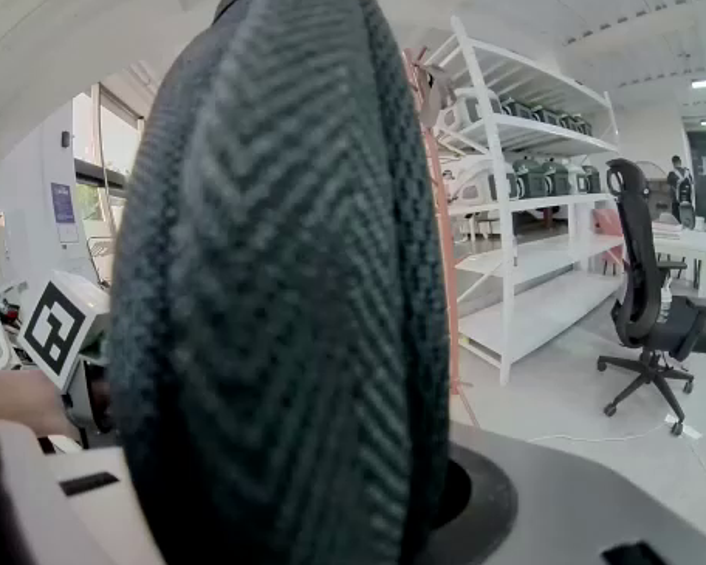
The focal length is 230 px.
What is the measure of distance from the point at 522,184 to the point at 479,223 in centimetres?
368.2

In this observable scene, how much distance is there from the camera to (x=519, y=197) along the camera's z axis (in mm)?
1231

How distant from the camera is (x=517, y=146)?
1.474 meters

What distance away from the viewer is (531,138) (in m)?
1.243

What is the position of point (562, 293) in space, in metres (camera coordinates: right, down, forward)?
(1.934, 0.068, 1.725)

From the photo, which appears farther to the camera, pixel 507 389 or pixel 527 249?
pixel 527 249

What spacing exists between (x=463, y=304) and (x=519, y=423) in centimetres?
101.2

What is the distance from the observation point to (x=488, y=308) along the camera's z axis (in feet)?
5.933

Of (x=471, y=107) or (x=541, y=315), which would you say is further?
(x=541, y=315)

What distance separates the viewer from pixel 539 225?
4.465 m

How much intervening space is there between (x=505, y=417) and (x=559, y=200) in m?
1.261

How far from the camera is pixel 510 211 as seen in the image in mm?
975

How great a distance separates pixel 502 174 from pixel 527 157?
136.8 cm

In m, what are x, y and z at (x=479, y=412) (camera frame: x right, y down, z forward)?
(0.680, 0.688, 1.049)

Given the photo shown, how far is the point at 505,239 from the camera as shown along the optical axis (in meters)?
1.020

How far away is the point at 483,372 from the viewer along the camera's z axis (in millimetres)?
1336

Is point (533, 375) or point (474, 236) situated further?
point (474, 236)
